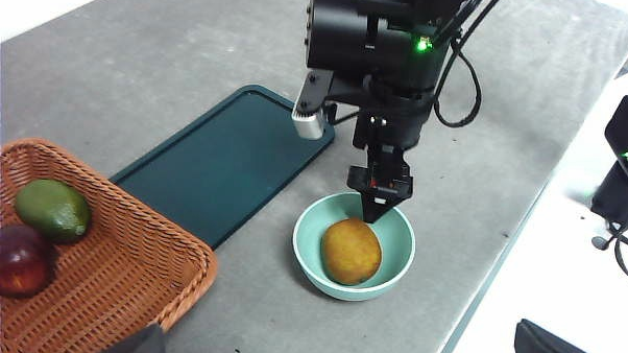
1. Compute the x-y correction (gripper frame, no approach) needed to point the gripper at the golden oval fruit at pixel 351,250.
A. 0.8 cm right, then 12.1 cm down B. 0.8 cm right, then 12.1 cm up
A
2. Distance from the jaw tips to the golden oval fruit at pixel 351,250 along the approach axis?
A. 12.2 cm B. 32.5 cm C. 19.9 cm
B
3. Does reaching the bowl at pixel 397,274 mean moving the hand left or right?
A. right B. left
A
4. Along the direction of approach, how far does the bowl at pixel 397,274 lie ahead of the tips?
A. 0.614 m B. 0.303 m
B
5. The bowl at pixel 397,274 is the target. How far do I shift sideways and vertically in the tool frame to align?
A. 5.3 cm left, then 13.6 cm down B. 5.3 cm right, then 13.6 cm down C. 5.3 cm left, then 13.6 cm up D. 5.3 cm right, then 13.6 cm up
B
